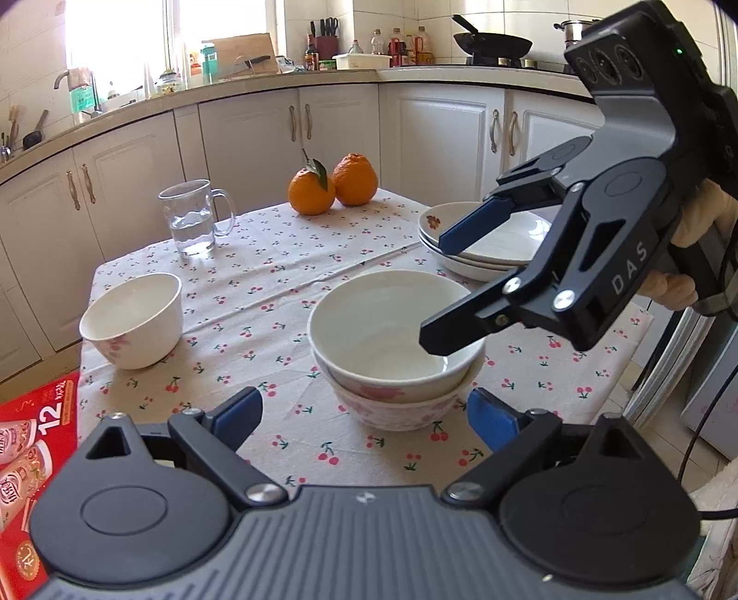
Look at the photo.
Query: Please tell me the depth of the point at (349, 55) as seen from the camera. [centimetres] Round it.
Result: 115cm, roughly.
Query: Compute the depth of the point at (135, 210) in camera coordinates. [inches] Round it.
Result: That's 38in.
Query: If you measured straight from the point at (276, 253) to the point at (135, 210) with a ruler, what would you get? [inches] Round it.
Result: Just about 35in.
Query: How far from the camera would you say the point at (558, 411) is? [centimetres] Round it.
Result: 22cm from the camera.
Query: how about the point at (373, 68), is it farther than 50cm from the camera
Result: Yes.
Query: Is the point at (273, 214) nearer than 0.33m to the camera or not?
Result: No.
